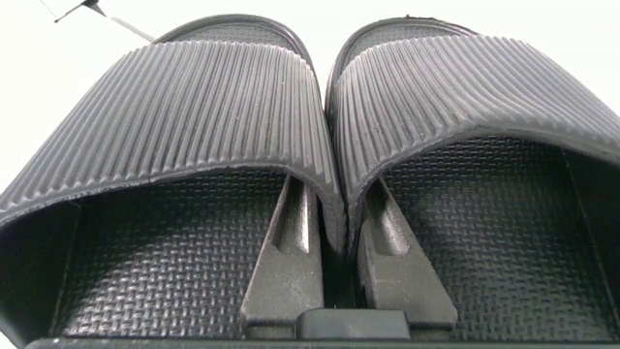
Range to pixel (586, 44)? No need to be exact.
About 28 cm
